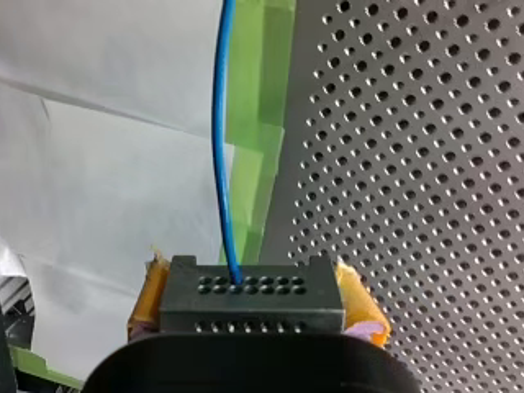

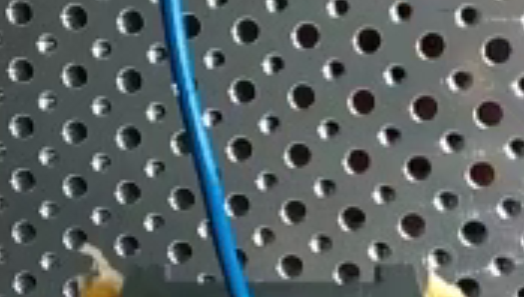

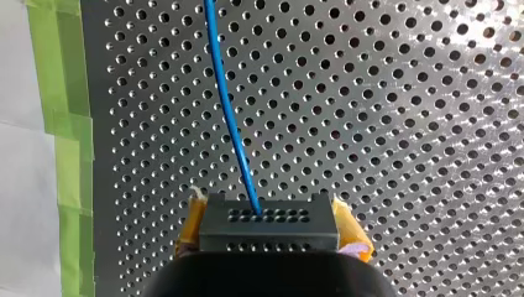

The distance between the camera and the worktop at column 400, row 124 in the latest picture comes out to 32.6 cm.
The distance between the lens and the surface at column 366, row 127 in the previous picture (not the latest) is 29.7 cm.
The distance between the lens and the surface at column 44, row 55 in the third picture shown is 34.3 cm.
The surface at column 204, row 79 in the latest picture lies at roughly 33.2 cm from the camera.
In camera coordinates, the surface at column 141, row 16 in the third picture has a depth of 32.0 cm.
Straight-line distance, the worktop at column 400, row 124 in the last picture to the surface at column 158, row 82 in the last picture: 21.9 cm.
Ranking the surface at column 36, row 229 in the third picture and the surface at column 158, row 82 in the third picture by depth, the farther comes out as the surface at column 36, row 229 in the third picture.
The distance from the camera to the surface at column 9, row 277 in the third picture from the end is 65.7 cm.
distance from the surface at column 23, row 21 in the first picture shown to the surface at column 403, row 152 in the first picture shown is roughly 34.6 cm
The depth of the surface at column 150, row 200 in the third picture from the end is 50.2 cm.
